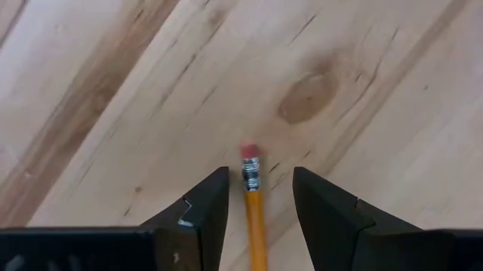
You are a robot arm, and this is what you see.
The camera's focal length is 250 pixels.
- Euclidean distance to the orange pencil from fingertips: 11 millimeters
